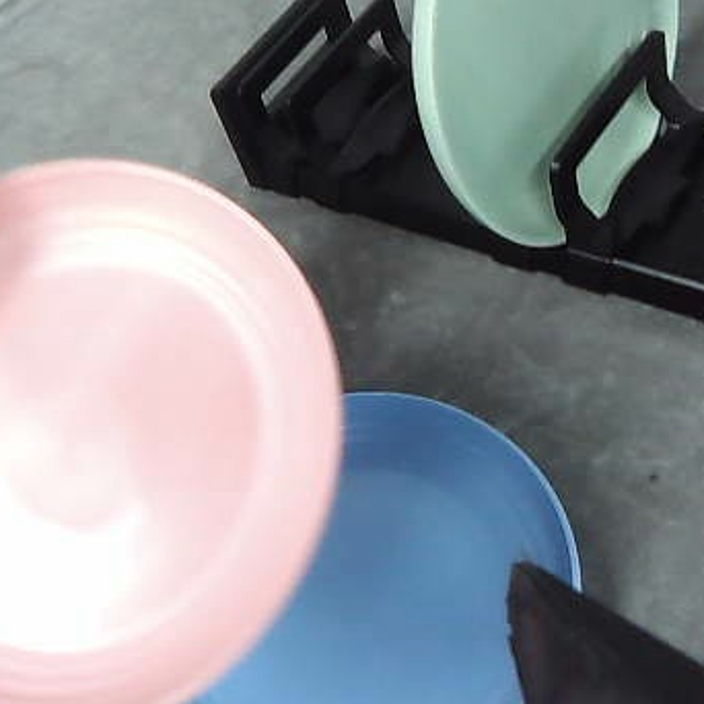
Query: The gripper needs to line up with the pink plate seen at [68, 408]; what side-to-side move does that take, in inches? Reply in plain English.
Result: Laterally, the pink plate lies away from the gripper tips by 2.3 inches to the left.
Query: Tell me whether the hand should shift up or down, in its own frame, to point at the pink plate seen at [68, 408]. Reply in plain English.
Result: In the tool frame, the vertical direction toward the pink plate seen at [68, 408] is down.
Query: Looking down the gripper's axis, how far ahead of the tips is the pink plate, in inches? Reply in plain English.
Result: The axial distance from the jaws to the pink plate is 8.4 inches.
